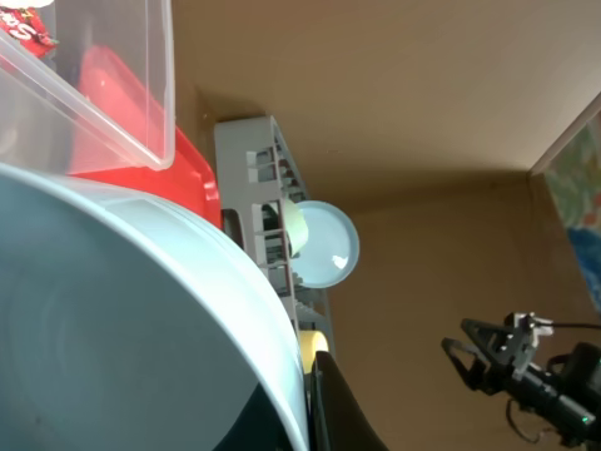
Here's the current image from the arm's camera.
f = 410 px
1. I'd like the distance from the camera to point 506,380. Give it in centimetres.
about 56.7 centimetres
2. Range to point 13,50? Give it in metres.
about 0.142 metres
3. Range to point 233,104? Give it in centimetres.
about 69.2 centimetres
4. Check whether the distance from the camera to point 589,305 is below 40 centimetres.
no
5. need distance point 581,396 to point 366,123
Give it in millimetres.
about 563 millimetres
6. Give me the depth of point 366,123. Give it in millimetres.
about 792 millimetres
